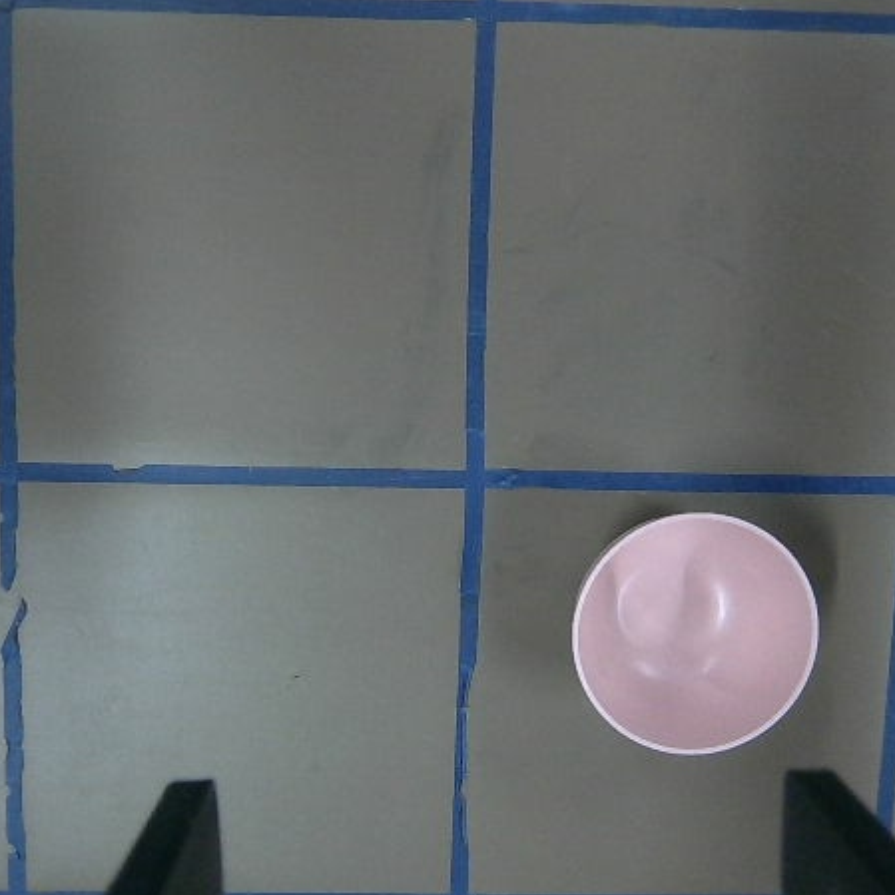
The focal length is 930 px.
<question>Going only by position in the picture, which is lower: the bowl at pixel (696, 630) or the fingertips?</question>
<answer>the fingertips</answer>
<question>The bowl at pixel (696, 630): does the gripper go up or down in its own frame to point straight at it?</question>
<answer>down</answer>
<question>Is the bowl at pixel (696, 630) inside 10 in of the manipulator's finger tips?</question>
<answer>no</answer>
